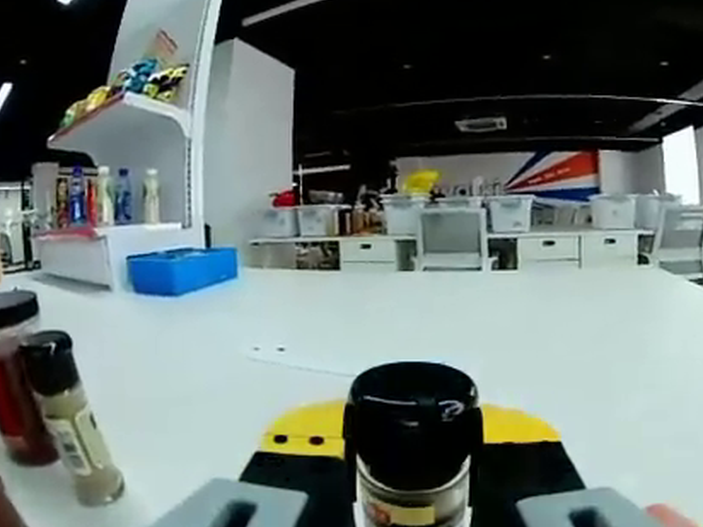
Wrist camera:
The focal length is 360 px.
Query: distance camera pixel (565, 413)
Measure in centimeters. No need to be exact.
Result: 24 cm
Query: Give me the range from the camera to pixel (185, 110). Measure in centimeters. No need to be exact.
Result: 106 cm
Query: In this picture, how far from the camera is pixel (162, 14), in centimeters? No need to be exact.
Result: 109 cm
Query: Could you work out the distance between pixel (162, 14) and pixel (495, 278), in centimeters? No need to be exact.
Result: 161 cm
Query: Please determine how far apart pixel (185, 110) and pixel (637, 23) are. Measure in centimeters. No need to be exact.
Result: 377 cm
